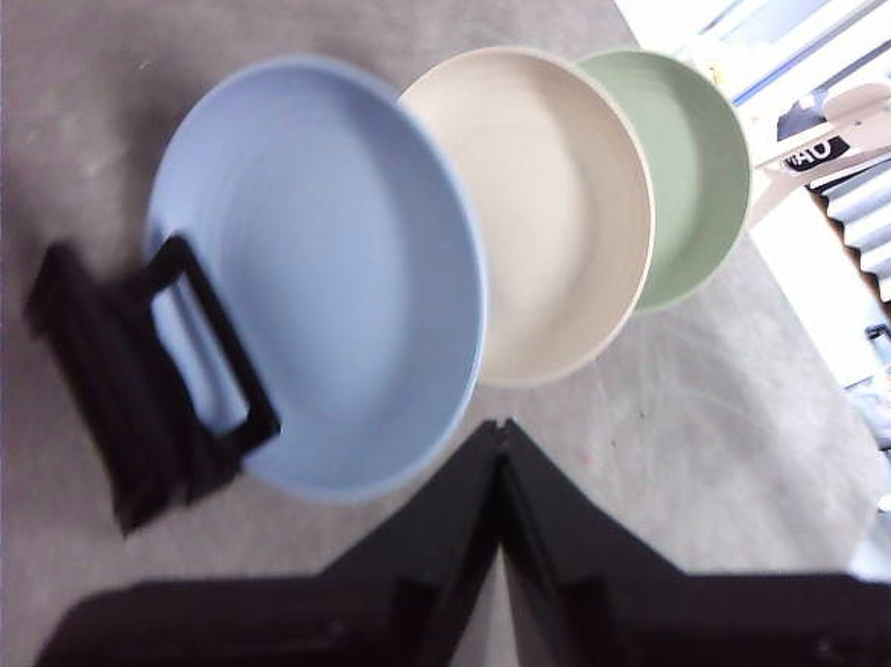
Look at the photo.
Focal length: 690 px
Q: What's the forward offset of the pale green plate at (692,166) from the fingertips along the tool axis? Measure in centimeters.
A: 41.4
Q: Is the beige plate at (570,242) within 2 cm of the gripper's line of approach?
A: No.
Q: How far sideways must you move the gripper to be aligned with the plate rack at (139,385)? Measure in centimeters. Count right as positive.
A: -17.4
Q: You're trying to reach the pale green plate at (692,166). Move left or right?
A: right
Q: Distance of the plate rack at (139,385) from the lens? Measure in centimeters.
A: 33.6
